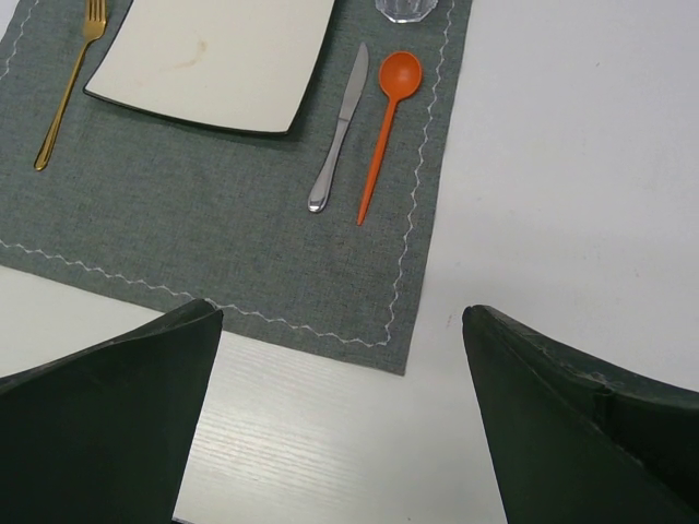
Along the viewing direction, how far away is the surface at [80, 323]?
A. 0.38m
B. 0.64m
C. 0.23m
D. 1.07m
A. 0.38m
Tell me the distance between the camera and the surface at [338, 21].
A. 1.48m
B. 0.45m
C. 0.81m
D. 0.25m
B. 0.45m
What depth would a depth sensor at the camera report for the surface at [659, 312]?
A. 0.36m
B. 0.76m
A. 0.36m
Tell me how far into the scene the surface at [44, 51] sits, measured from the camera.
A. 0.45m
B. 0.21m
C. 0.66m
D. 0.31m
A. 0.45m
What's the range from the camera to the surface at [460, 202]?
A. 0.19m
B. 0.39m
B. 0.39m
Tell me the distance between the camera and the surface at [379, 39].
A. 0.44m
B. 0.67m
A. 0.44m
